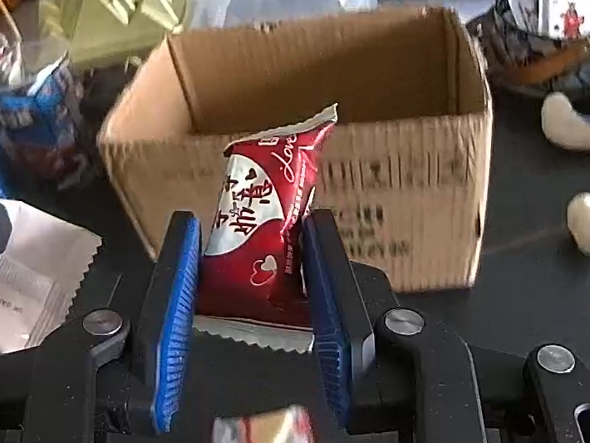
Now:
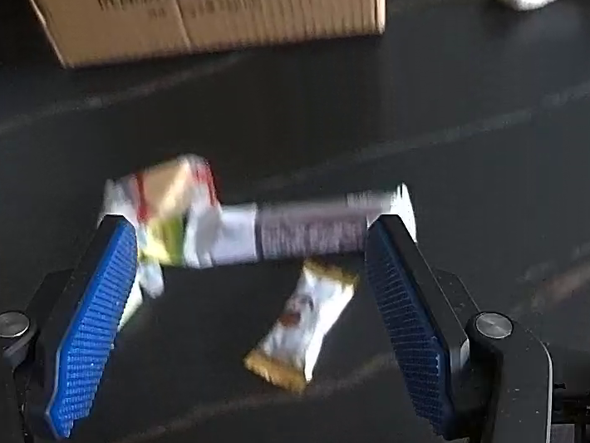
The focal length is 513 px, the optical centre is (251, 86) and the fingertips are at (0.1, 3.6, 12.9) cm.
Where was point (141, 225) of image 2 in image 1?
out of view
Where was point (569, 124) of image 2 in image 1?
out of view
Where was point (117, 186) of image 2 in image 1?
[225, 425]
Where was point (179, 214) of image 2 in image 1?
out of view
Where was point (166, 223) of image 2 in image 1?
out of view
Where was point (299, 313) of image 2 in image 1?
out of view
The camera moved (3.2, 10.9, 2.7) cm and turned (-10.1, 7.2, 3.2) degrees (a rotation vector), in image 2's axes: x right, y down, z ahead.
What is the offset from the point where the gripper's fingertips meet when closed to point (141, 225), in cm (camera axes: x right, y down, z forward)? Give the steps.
In image 1: out of view, so can't triangulate
Estimated depth ≈ 24.5 cm
Right of the camera ≈ -5.5 cm
Down from the camera ≈ 6.9 cm
From the fingertips = (right, down, depth) − fingertips = (-5.5, 6.9, 24.5) − (0.1, 3.6, 12.9) = (-5.6, 3.3, 11.6) cm
If I closed now, would that point be between the fingertips? no
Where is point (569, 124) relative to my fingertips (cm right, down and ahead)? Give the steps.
In image 1: out of view, so can't triangulate
Estimated depth ≈ 24.9 cm
Right of the camera ≈ 18.0 cm
Down from the camera ≈ 2.1 cm
From the fingertips = (right, down, depth) − fingertips = (18.0, 2.1, 24.9) − (0.1, 3.6, 12.9) = (17.9, -1.5, 12.0) cm
If I closed now, would that point be between the fingertips? no
